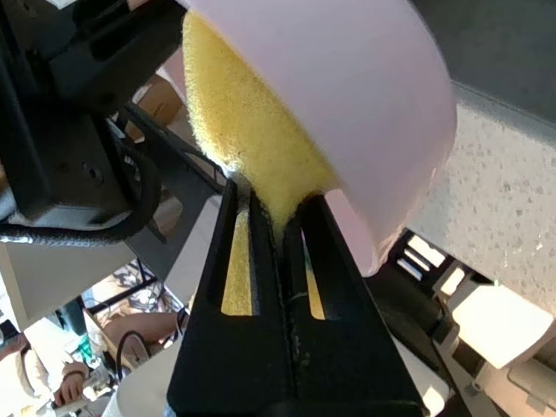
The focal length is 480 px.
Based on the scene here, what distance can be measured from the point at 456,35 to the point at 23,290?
5.252 ft

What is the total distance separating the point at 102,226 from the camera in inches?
7.72

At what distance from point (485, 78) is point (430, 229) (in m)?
0.10

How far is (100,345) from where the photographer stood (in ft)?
5.99

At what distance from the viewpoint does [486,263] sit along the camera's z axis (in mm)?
317

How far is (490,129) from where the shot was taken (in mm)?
275

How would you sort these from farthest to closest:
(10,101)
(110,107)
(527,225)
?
(527,225)
(110,107)
(10,101)

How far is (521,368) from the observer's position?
130.1 cm

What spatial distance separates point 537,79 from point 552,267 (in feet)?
0.37

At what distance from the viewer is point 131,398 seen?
0.27m

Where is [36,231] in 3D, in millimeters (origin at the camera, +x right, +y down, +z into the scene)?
(-98, 9, 185)

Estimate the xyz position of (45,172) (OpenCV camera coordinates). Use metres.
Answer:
(-0.083, -0.013, 0.161)

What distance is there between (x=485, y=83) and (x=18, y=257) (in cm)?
156.2

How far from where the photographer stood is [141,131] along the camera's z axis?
0.54 meters

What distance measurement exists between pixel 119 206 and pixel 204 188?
30.4 centimetres

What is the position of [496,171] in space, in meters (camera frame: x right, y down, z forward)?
(0.122, -0.021, 0.285)

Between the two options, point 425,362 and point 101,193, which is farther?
point 425,362

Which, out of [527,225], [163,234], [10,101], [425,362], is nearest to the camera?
[10,101]

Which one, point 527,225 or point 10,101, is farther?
point 527,225

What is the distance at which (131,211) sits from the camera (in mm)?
205

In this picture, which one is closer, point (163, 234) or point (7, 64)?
point (7, 64)

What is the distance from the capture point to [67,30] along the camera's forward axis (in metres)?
0.17

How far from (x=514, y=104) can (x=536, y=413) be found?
3.826 feet
